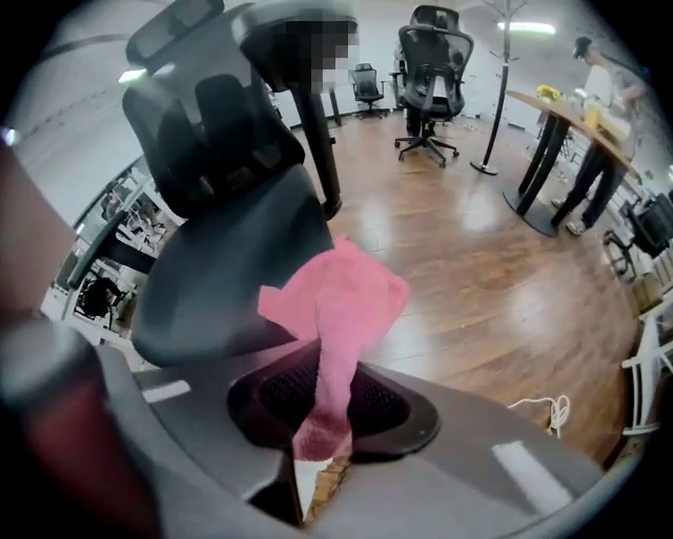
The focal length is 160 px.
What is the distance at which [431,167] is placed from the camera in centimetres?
99.4

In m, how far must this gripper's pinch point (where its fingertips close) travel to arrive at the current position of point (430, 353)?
0.583

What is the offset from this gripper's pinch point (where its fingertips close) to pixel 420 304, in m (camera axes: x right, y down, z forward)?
(0.338, 0.090, 0.483)

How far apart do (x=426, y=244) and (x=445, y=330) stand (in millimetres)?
399

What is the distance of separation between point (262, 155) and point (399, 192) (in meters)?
0.867

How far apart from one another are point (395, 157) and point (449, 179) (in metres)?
0.514

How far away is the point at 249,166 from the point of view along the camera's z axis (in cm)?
33.8

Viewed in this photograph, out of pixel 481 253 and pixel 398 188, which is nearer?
pixel 481 253

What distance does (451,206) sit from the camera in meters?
0.778

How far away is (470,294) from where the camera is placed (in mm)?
549

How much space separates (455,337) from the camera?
0.496 m

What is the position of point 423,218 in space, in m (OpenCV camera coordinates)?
(0.467, -0.278, 0.785)

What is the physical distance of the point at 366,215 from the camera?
2.906 ft

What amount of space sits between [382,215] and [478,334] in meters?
0.743

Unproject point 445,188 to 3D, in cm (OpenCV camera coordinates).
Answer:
(70.5, -52.7, 85.9)

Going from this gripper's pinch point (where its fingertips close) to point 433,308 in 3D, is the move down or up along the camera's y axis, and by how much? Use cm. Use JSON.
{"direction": "down", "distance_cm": 10.5}

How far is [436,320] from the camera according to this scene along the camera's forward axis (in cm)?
54.3

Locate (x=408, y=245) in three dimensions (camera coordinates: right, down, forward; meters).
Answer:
(0.342, -0.114, 0.726)

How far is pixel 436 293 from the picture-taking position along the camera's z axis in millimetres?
591

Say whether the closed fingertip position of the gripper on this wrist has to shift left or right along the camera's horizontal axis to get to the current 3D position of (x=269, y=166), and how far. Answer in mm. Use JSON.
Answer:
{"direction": "left", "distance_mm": 170}

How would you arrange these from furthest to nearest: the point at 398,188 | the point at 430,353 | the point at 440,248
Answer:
1. the point at 398,188
2. the point at 440,248
3. the point at 430,353

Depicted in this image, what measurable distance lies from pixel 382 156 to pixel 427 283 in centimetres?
122.9

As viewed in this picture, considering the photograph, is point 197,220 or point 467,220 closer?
point 197,220

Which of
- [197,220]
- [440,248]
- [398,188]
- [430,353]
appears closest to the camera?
[197,220]

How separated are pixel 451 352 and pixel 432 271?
34.2 cm

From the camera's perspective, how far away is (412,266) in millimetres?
671
